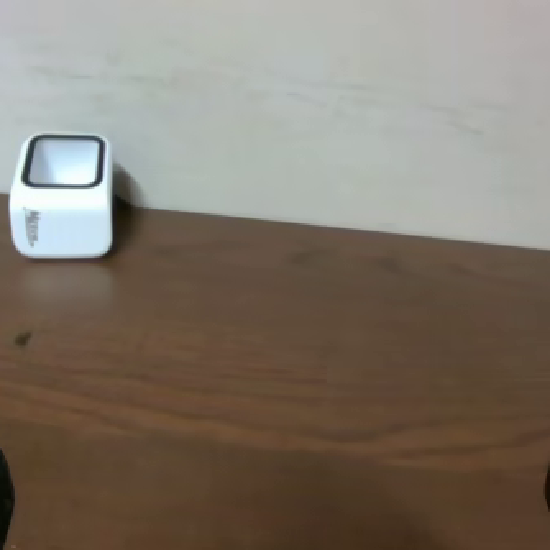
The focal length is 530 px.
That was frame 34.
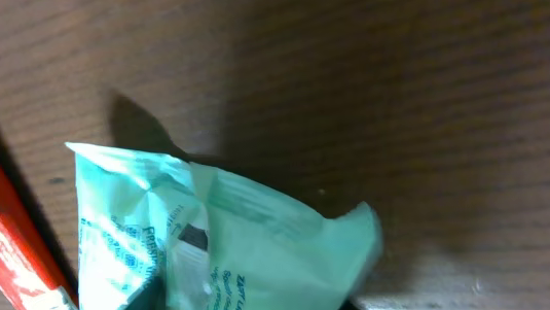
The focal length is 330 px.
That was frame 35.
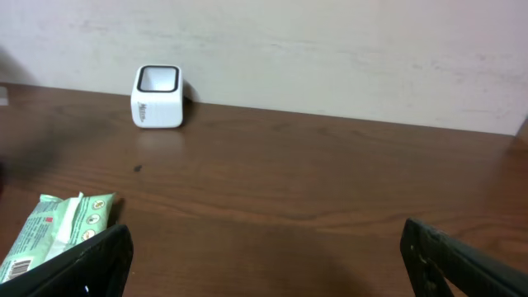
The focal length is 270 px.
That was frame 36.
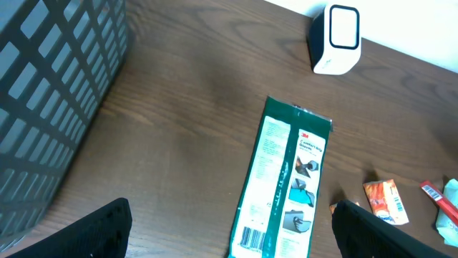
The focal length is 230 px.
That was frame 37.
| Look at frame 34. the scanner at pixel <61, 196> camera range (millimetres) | 461 |
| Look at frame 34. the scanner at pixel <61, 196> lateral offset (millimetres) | left: 183 |
